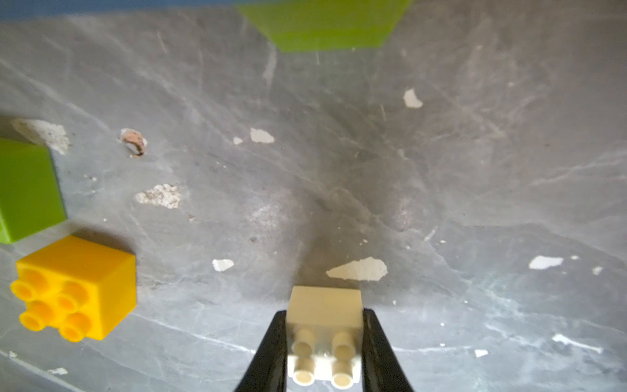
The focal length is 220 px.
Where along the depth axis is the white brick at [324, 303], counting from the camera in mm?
around 93 mm
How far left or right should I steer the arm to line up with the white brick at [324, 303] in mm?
1 mm right
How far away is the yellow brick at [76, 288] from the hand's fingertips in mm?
around 100 mm
